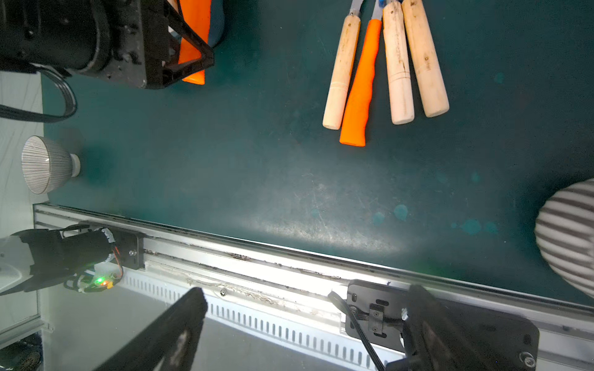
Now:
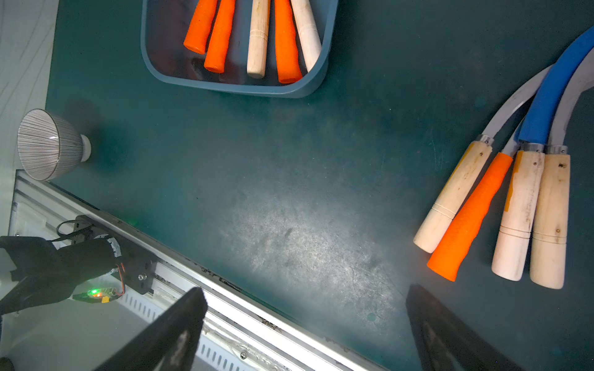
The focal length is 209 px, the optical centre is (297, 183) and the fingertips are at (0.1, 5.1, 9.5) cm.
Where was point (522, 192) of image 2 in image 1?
[390, 40]
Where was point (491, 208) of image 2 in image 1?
[380, 71]
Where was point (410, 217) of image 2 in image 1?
[320, 109]
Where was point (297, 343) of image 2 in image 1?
[264, 265]
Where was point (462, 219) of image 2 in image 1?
[354, 88]
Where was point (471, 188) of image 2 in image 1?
[353, 58]
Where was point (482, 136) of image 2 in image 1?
[350, 12]
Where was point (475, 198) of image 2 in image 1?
[360, 65]
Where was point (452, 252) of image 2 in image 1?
[354, 119]
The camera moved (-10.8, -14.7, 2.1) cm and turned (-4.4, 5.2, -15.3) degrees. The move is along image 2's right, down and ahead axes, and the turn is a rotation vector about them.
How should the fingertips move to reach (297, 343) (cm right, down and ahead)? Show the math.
In image 1: (264, 265)
Lens distortion: small
Without the rotation = (264, 265) rotated by (4.4, -5.2, 15.3) degrees = (227, 235)
Shift in y = 235 - 343 = -108 px
Pixels from centre = 235 - 183 = 52 px
Depth = (focal length * move down - pixels from centre * move ahead) / shift = (209 * (-14.7) - 52 * 2.1) / (-108) = (-3072.3 - 109.2) / (-108) = -3181.5 / (-108) = 29.5 cm
Right of the camera ~ -0.1 cm
Down from the camera ~ 21.2 cm
Offset = (right, down, depth) - fingertips = (-0.1, 21.2, 29.5) - (0.1, 5.1, 9.5) = (-0.2, 16.1, 20.0) cm
Between the fingers? no
